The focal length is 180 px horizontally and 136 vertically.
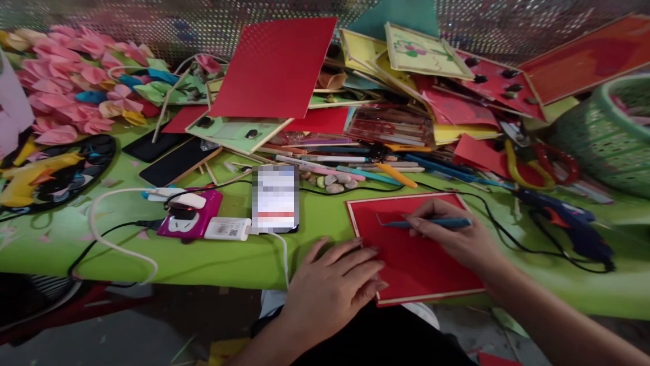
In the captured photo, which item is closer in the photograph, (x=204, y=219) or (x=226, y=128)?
(x=204, y=219)

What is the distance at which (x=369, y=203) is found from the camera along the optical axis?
315mm

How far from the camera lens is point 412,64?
301 millimetres

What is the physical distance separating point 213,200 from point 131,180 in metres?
0.187

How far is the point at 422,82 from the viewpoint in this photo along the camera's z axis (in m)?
0.321

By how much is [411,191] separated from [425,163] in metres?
0.076

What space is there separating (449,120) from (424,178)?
0.436ft

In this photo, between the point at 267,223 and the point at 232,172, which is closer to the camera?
the point at 267,223

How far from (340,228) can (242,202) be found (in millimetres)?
172

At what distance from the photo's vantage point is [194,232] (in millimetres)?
236

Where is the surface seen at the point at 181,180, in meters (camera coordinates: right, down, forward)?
(-0.258, -0.007, 0.300)

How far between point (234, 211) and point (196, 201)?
0.062 meters

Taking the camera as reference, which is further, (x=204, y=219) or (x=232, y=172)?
(x=232, y=172)

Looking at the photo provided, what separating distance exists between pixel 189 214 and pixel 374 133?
14.42 inches

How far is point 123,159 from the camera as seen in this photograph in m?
0.317

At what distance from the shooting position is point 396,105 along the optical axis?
36.6 cm

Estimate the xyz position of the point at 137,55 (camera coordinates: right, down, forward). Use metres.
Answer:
(-0.422, -0.382, 0.357)

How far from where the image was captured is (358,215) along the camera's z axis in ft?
0.994

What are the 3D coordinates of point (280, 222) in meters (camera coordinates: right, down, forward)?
(-0.070, 0.081, 0.274)

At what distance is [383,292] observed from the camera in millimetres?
250

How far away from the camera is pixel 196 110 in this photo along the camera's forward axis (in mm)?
381
